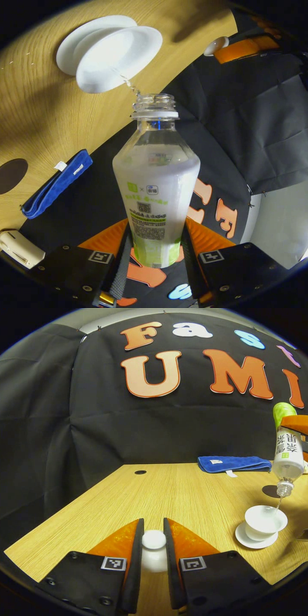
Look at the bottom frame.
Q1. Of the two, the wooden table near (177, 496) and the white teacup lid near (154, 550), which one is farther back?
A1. The wooden table

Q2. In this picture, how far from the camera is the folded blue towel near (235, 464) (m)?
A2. 0.604 m

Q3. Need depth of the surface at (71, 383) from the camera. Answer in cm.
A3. 57.4 cm

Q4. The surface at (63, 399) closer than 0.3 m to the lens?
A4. No

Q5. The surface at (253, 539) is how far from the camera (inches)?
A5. 6.0 in

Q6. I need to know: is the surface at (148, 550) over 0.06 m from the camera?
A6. Yes

